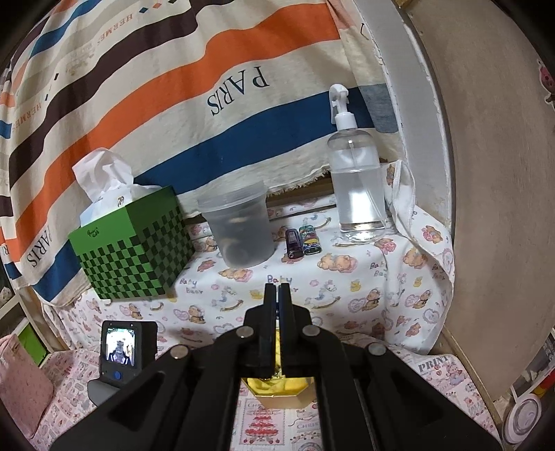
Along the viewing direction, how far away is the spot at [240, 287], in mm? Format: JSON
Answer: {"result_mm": 269}
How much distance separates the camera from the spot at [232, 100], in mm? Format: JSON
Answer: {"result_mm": 244}
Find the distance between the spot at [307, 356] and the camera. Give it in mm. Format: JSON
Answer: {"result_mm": 70}
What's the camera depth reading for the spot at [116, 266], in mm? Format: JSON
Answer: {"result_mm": 243}
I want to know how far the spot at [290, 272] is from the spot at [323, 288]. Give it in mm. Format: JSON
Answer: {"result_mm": 47}
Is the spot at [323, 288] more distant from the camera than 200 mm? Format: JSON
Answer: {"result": true}
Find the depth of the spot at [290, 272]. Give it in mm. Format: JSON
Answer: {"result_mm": 257}
